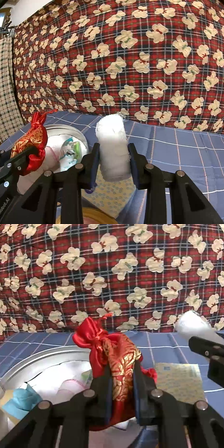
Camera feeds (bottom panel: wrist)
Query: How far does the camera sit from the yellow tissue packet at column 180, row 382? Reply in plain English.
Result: The yellow tissue packet at column 180, row 382 lies at roughly 21.9cm from the camera.
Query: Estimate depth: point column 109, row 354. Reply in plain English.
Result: Point column 109, row 354 lies at roughly 11.7cm from the camera.
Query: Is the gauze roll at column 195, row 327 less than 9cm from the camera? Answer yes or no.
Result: No.
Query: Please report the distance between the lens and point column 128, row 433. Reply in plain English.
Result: The distance between the lens and point column 128, row 433 is 18.0cm.
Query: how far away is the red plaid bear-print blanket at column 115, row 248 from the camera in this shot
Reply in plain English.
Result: The red plaid bear-print blanket at column 115, row 248 has a depth from the camera of 35.9cm.
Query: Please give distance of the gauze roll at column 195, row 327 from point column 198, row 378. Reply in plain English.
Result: The distance of the gauze roll at column 195, row 327 from point column 198, row 378 is about 11.7cm.
